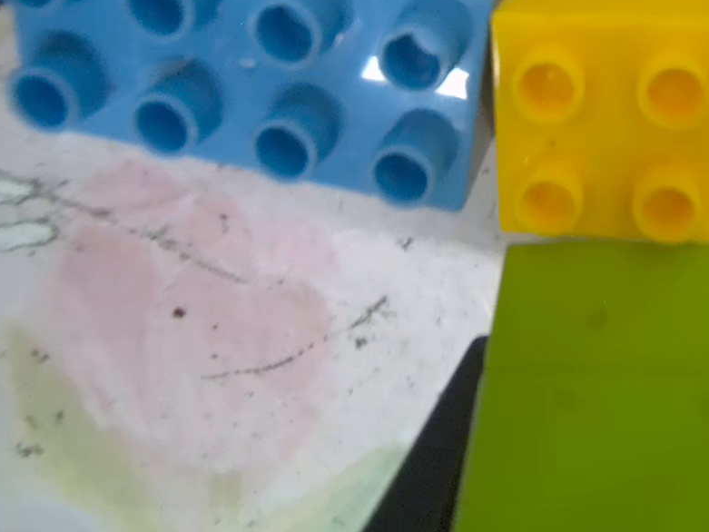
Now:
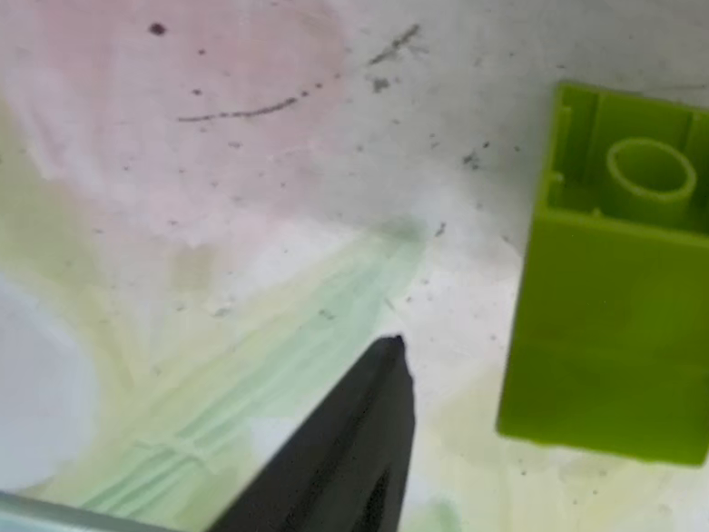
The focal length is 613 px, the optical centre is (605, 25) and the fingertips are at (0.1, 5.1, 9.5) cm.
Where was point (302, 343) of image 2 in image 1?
out of view
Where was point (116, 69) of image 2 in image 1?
[150, 343]
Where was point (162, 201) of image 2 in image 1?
[195, 440]
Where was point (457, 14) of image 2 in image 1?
[416, 286]
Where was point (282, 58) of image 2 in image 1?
[280, 328]
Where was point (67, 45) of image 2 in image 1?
[110, 328]
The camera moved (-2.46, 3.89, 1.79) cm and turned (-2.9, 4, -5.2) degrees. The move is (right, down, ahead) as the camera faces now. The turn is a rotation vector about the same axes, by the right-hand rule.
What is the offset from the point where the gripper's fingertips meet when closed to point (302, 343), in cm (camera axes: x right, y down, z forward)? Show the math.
Same point in image 1: out of view, so can't triangulate
Depth: about 12.6 cm
Right of the camera: about -6.2 cm
Down from the camera: about 6.1 cm
From the fingertips = (right, down, depth) - fingertips = (-6.2, 6.1, 12.6) - (0.1, 5.1, 9.5) = (-6.3, 1.0, 3.1) cm
If I closed now, would that point be between the fingertips? no
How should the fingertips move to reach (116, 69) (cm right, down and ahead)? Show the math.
Same point in image 1: (150, 343)
Lens distortion: small, but non-square pixels can throw off triangulation
Depth: about 10.4 cm
Right of the camera = (x - centre x) * depth / focal length = (116 - 605) * 10.4 / 613 = -8.3 cm
Down from the camera = (y - centre y) * depth / focal length = (69 - 25) * 10.4 / 613 = 0.7 cm
From the fingertips = (right, down, depth) - fingertips = (-8.3, 0.7, 10.4) - (0.1, 5.1, 9.5) = (-8.4, -4.4, 0.9) cm
If I closed now, would that point be between the fingertips? no
